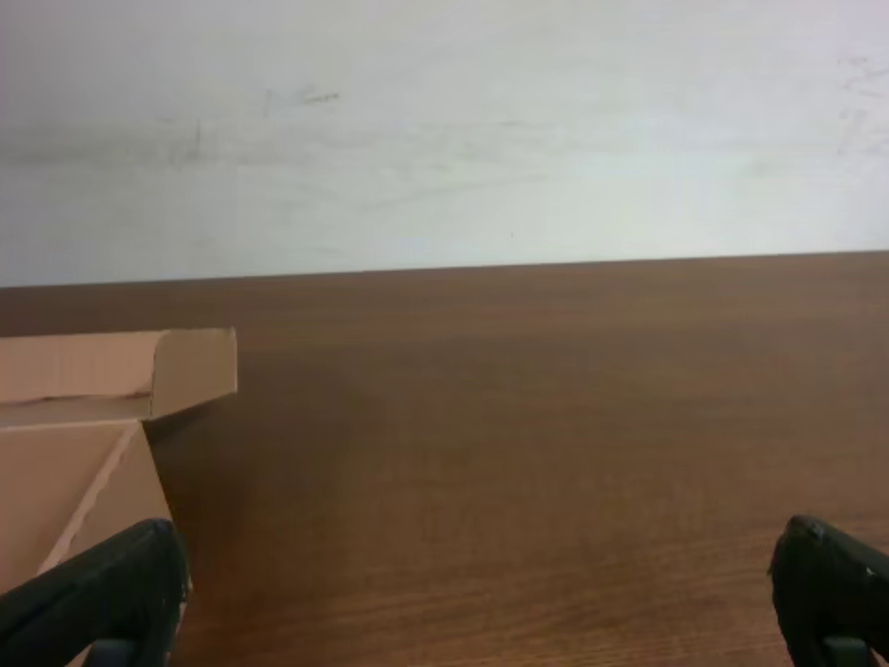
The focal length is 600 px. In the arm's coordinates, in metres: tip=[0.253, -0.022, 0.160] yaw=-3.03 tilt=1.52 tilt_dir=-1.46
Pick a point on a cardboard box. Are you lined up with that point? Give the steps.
Cardboard box: at (23, 471)
Spot straight below the gripper: below the image
Offset right in the image ≈ -0.183 m
Offset up in the image ≈ 0.115 m
Image right, in the arm's axes = (cos(yaw), sin(yaw)) = (cos(-3.03), sin(-3.03)) = (-0.994, -0.111)
Image up, in the arm's axes = (-sin(yaw), cos(yaw)) = (0.111, -0.994)
Move = offset right × image right + offset up × image up = -0.183 × (-0.994, -0.111) + 0.115 × (0.111, -0.994) = (0.195, -0.094) m
New position = tip + move = (0.253, -0.022) + (0.195, -0.094) = (0.448, -0.116) m
Length of the move = √(0.195² + (-0.094)²) = 0.216 m
Lined up (within 0.02 m)? 0.216 ≥ 0.02, so no
